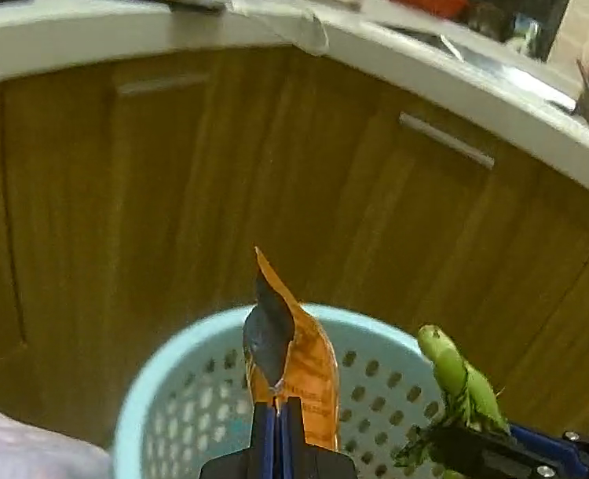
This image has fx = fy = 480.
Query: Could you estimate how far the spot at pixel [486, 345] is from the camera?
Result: The spot at pixel [486, 345] sits about 27.1 in away.
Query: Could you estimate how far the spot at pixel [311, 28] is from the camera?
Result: The spot at pixel [311, 28] sits about 25.3 in away.
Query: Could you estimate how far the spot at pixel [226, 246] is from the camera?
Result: The spot at pixel [226, 246] sits about 33.4 in away.
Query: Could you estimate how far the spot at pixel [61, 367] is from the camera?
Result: The spot at pixel [61, 367] sits about 23.6 in away.
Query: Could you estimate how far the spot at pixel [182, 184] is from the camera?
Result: The spot at pixel [182, 184] sits about 26.0 in away.
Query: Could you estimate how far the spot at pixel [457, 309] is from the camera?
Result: The spot at pixel [457, 309] sits about 27.5 in away.
